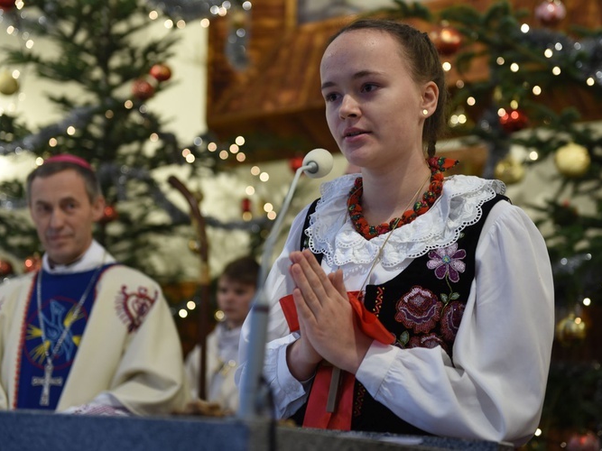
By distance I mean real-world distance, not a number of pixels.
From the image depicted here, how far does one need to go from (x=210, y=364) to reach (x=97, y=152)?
171 centimetres

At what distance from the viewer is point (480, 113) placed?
20.0ft

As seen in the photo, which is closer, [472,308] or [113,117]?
[472,308]

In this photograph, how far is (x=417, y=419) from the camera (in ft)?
6.12

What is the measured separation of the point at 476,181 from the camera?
2129 mm

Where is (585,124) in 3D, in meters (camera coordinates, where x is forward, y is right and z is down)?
(5.62, 1.72, -0.61)

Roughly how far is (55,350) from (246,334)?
6.23 feet

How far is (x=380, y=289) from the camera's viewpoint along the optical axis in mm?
2041

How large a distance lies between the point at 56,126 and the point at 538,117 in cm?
304

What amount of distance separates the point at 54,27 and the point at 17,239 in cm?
155

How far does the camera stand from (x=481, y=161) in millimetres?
5887

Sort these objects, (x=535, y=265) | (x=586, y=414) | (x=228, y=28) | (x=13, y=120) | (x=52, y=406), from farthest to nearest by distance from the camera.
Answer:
(x=228, y=28) > (x=13, y=120) > (x=586, y=414) > (x=52, y=406) > (x=535, y=265)

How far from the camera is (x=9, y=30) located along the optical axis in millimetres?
7212

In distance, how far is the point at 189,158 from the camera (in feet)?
20.9

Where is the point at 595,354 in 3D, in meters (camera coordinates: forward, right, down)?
(5.39, 1.70, 0.75)

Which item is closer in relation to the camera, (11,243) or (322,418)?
(322,418)

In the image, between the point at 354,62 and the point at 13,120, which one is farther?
the point at 13,120

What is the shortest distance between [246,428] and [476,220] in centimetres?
98

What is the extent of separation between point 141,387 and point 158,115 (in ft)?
9.83

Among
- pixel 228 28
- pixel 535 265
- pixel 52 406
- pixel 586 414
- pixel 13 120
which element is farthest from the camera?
pixel 228 28

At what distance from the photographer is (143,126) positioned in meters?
6.33

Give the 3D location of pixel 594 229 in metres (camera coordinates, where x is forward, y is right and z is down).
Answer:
(5.32, 1.68, 0.02)

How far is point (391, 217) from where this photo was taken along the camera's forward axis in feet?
7.21
